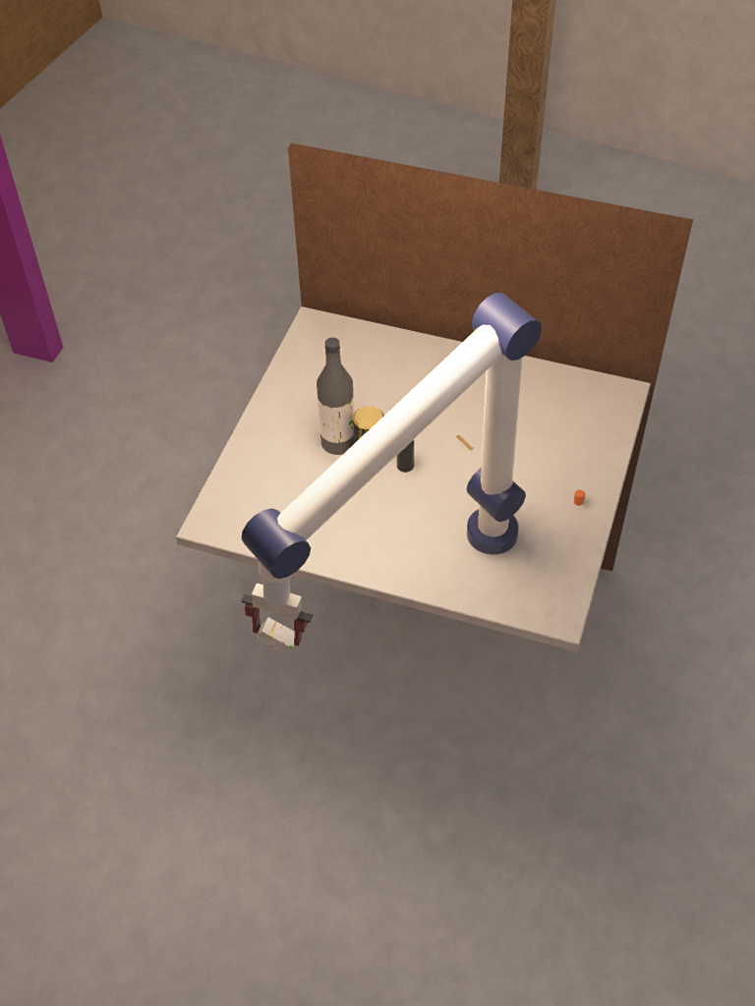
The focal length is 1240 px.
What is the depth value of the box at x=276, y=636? Approx. 2.24 metres.
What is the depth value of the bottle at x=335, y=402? Approx. 2.56 metres.
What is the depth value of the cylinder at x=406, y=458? Approx. 2.62 metres.
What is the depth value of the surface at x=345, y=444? Approx. 2.67 metres.
